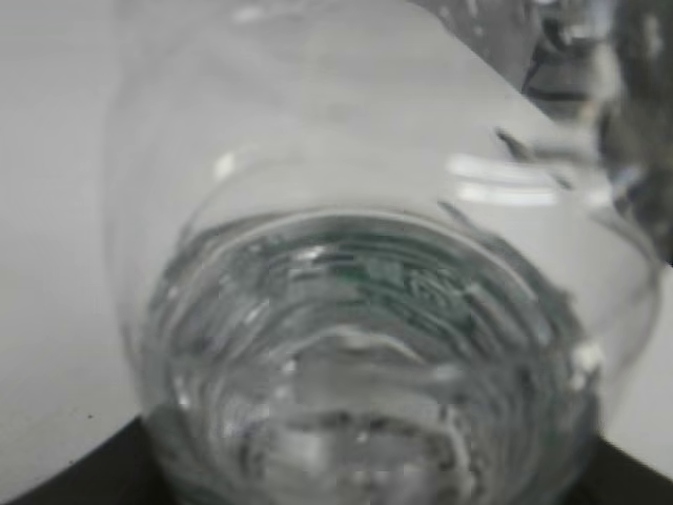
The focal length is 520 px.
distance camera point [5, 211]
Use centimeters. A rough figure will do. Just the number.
23
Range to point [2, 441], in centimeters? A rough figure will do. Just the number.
16
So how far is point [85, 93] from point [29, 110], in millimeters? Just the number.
27
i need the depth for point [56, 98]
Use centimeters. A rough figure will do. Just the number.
26
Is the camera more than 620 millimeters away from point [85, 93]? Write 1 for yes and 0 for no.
0
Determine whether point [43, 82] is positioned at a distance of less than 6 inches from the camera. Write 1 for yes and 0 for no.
0
